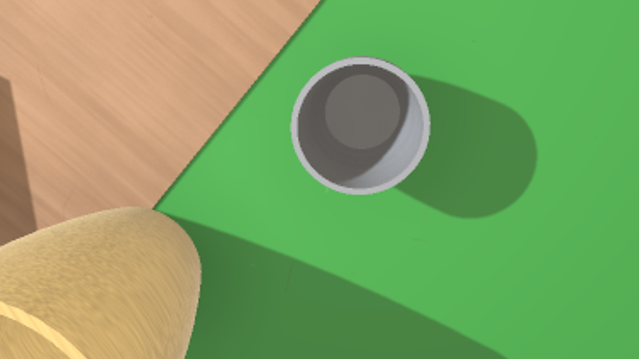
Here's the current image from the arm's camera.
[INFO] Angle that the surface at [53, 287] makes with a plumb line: 1 deg
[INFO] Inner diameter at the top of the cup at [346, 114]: 45 millimetres
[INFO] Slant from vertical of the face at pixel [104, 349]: 1 deg
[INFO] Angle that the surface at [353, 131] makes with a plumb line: 90 deg
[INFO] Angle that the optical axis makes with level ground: 75 deg
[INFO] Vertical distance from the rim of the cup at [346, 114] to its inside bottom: 40 millimetres
